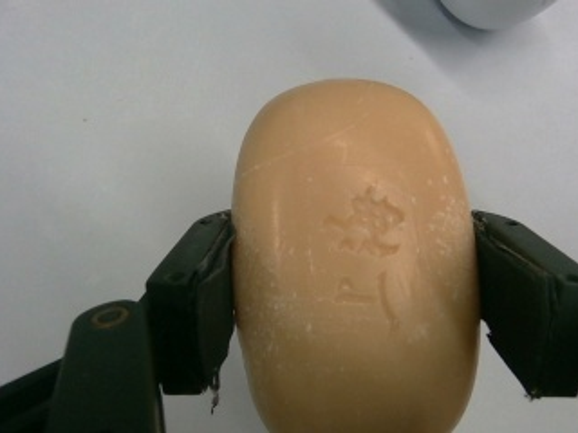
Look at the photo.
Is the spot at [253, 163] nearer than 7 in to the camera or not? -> yes
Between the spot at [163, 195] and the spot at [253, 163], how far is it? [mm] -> around 124 mm
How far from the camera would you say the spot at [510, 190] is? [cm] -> around 21.5 cm
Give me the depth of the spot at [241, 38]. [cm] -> around 22.5 cm
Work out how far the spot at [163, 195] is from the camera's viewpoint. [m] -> around 0.200 m
